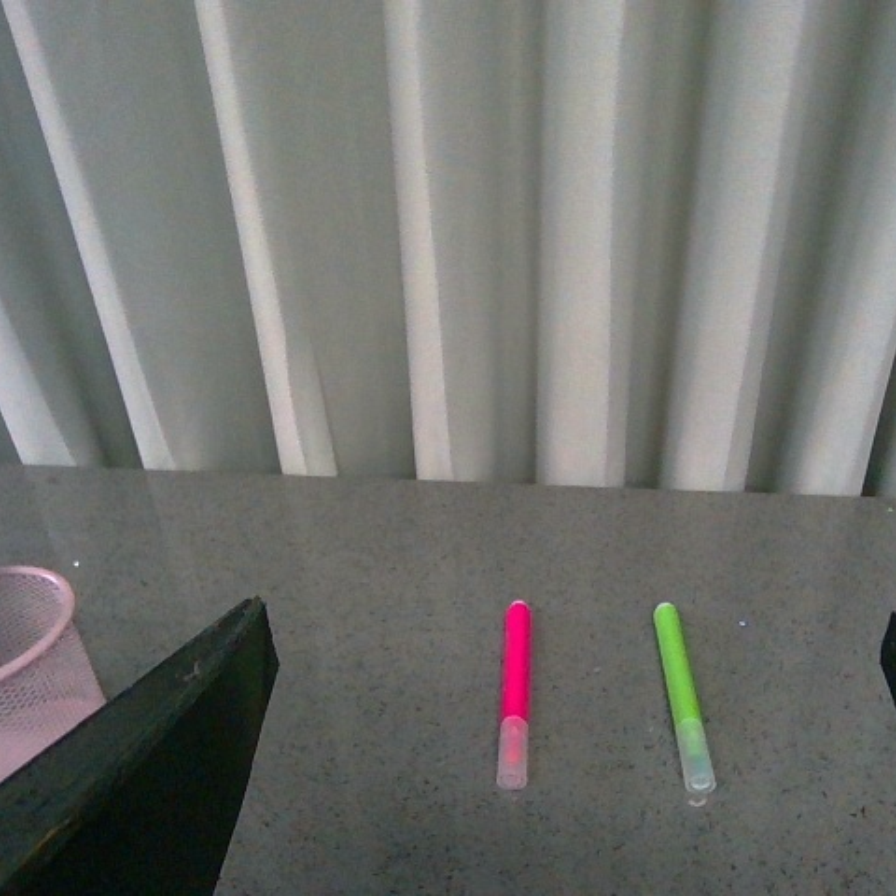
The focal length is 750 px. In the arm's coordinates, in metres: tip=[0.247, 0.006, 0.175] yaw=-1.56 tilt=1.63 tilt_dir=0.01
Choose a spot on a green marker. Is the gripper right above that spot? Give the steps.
Green marker: pixel (680, 686)
Spot straight below the gripper: below the picture
Error right in the picture ~ 0.086 m
Error up in the picture ~ 0.242 m
Picture right, in the arm's axes = (cos(yaw), sin(yaw)) = (cos(-1.56), sin(-1.56)) = (0.011, -1.000)
Picture up, in the arm's axes = (-sin(yaw), cos(yaw)) = (1.000, 0.011)
Move = error right * picture right + error up * picture up = 0.086 * (0.011, -1.000) + 0.242 * (1.000, 0.011) = (0.243, -0.083) m
Goal = tip + move = (0.247, 0.006) + (0.243, -0.083) = (0.490, -0.077) m
Length of the move = sqrt(0.243**2 + (-0.083)**2) = 0.257 m
Lined up (within 0.02 m)? 0.257 >= 0.02, so no
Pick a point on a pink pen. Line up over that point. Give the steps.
Pink pen: pixel (518, 626)
Spot straight below the gripper: below the picture
Error right in the picture ~ -0.007 m
Error up in the picture ~ 0.292 m
Picture right, in the arm's axes = (cos(yaw), sin(yaw)) = (cos(-1.56), sin(-1.56)) = (0.011, -1.000)
Picture up, in the arm's axes = (-sin(yaw), cos(yaw)) = (1.000, 0.011)
Move = error right * picture right + error up * picture up = -0.007 * (0.011, -1.000) + 0.292 * (1.000, 0.011) = (0.292, 0.010) m
Goal = tip + move = (0.247, 0.006) + (0.292, 0.010) = (0.539, 0.016) m
Length of the move = sqrt(0.292**2 + 0.010**2) = 0.292 m
Lined up already (within 0.02 m)? 0.292 >= 0.02, so no
